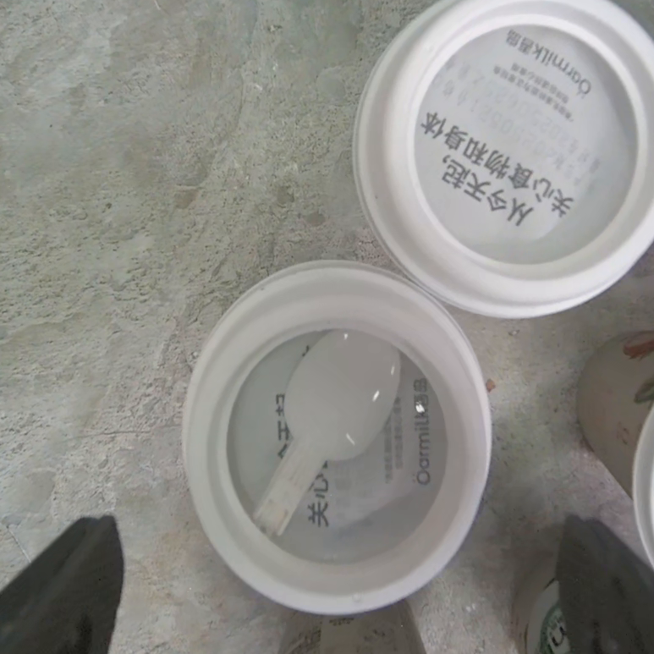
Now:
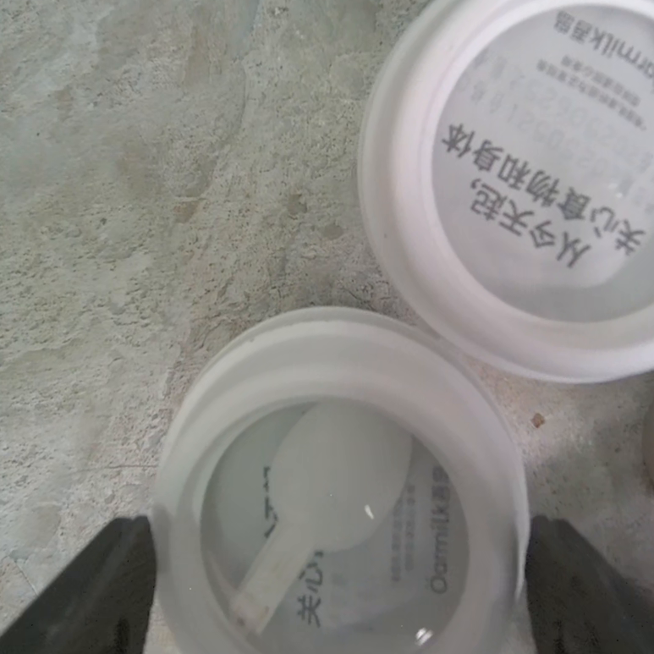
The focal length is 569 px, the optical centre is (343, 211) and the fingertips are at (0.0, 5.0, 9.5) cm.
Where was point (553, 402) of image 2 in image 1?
[503, 369]
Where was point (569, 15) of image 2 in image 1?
[517, 33]
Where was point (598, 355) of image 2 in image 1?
[539, 290]
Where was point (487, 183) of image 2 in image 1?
[455, 159]
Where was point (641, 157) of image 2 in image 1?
[570, 142]
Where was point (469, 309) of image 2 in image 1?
[444, 253]
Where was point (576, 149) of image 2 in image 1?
[522, 134]
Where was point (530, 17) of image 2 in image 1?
[489, 32]
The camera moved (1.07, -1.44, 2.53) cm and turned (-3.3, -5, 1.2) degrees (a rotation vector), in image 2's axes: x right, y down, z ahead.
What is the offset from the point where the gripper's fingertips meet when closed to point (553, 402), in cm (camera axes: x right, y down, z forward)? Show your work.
In image 1: (503, 369)
Lens distortion: small
Corrected for the turn = (503, 369) rotated by (3.3, 5, -1.2) degrees = (558, 334)
Shift in y = 334 - 402 = -68 px
Pixels from centre = 334 - 211 = 123 px
Depth = (focal length × move down - pixels from centre × move ahead) / shift = (569 × (-1.44) - 123 × 2.53) / (-68) = (-819.36 - 311.19) / (-68) = -1130.55 / (-68) = 16.6 cm
Right of the camera ≈ 6.1 cm
Down from the camera ≈ 5.2 cm
Offset = (right, down, depth) - fingertips = (6.1, 5.2, 16.6) - (0.0, 5.0, 9.5) = (6.1, 0.2, 7.1) cm
Between the fingers? no
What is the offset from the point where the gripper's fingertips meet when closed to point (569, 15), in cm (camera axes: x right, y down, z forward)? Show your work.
In image 1: (517, 33)
Lens distortion: small, but non-square pixels can throw off triangulation
Depth ≈ 9.7 cm
Right of the camera ≈ 3.9 cm
Down from the camera ≈ -3.1 cm
Offset = (right, down, depth) - fingertips = (3.9, -3.1, 9.7) - (0.0, 5.0, 9.5) = (3.9, -8.1, 0.2) cm
Between the fingers? no
